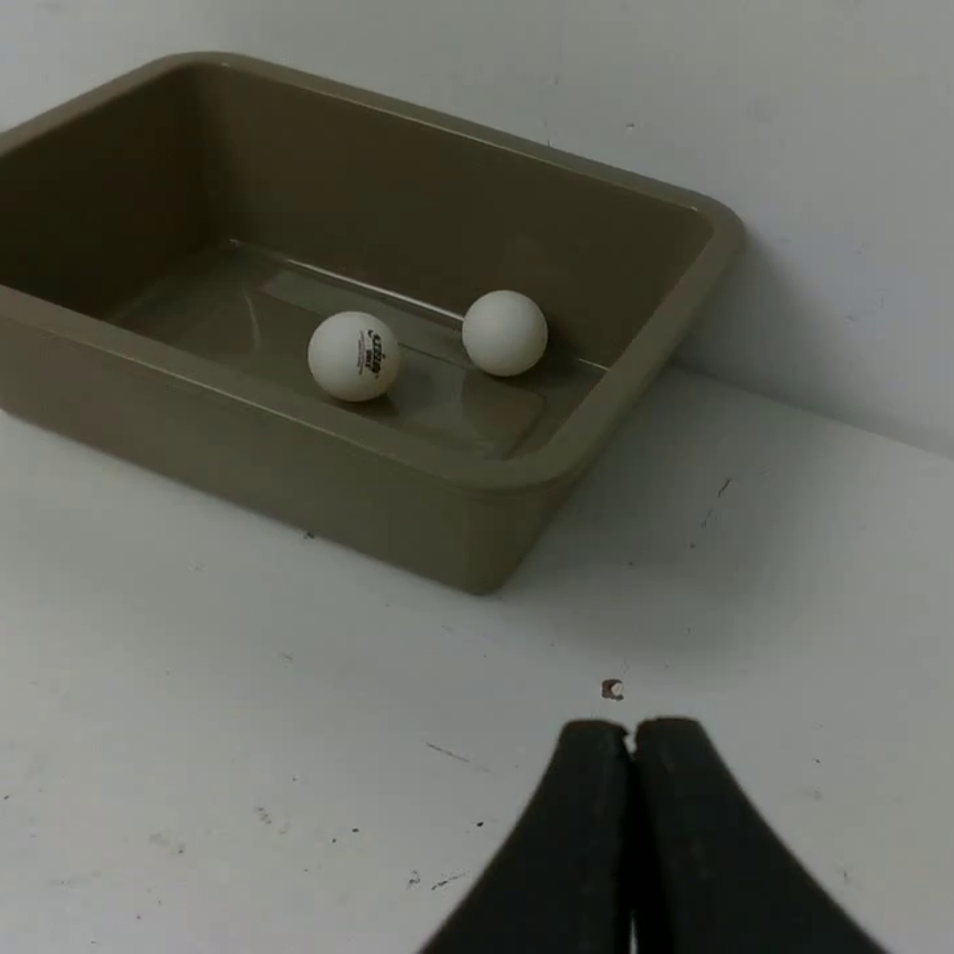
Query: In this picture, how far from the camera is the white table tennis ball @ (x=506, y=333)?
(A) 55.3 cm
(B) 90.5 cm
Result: (A) 55.3 cm
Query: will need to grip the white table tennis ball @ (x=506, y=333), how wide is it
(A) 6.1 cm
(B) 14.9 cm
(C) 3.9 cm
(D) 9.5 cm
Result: (C) 3.9 cm
